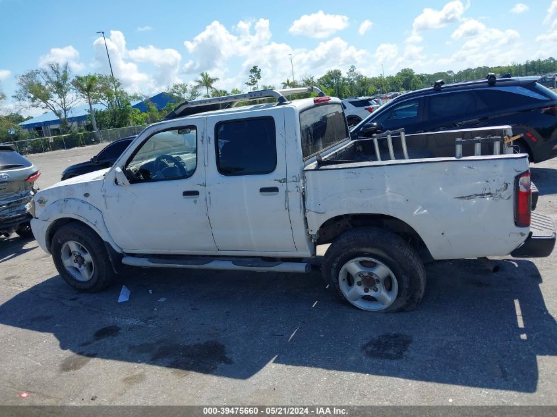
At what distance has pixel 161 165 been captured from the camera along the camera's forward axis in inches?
202

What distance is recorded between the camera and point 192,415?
3221 mm

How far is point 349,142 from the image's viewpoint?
5.67m

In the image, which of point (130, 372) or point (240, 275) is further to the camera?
point (240, 275)

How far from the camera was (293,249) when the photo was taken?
4539mm

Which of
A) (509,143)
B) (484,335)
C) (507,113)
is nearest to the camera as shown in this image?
(484,335)

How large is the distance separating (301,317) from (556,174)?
703 cm

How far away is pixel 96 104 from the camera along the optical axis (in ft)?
186

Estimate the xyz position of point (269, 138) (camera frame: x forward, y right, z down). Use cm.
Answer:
(447, -9, -68)

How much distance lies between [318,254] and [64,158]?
30.4 m

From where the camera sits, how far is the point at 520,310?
4.09 m

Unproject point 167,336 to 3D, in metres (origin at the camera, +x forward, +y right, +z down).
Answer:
(4.42, -1.06, 1.23)

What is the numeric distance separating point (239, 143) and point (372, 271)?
1.79 meters

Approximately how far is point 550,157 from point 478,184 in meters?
5.57

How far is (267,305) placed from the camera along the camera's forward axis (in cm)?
483

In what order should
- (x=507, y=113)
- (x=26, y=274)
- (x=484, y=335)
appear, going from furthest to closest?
(x=507, y=113) > (x=26, y=274) > (x=484, y=335)

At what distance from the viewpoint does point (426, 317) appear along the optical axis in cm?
415

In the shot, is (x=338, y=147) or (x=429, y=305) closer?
(x=429, y=305)

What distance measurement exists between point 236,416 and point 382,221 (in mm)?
2150

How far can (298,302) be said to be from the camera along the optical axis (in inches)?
189

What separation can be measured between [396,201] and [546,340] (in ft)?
5.13

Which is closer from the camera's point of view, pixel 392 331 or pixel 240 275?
pixel 392 331

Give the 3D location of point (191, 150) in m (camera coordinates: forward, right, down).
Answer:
(4.88, -0.92, -0.61)
